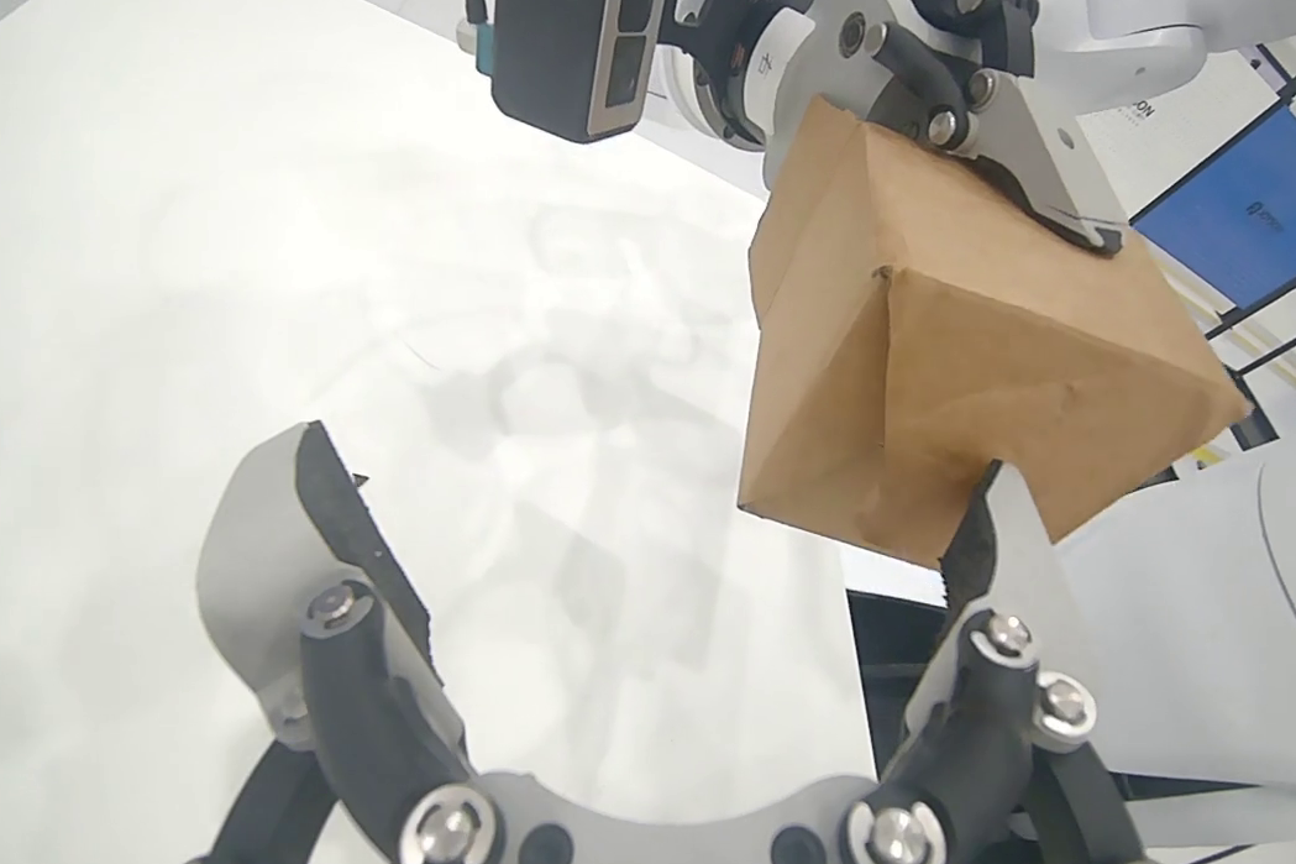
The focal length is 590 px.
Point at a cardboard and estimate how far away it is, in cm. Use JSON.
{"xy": [935, 334], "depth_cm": 10.6}
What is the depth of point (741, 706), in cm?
33.2
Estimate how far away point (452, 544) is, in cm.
29.6
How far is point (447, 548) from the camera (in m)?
0.295
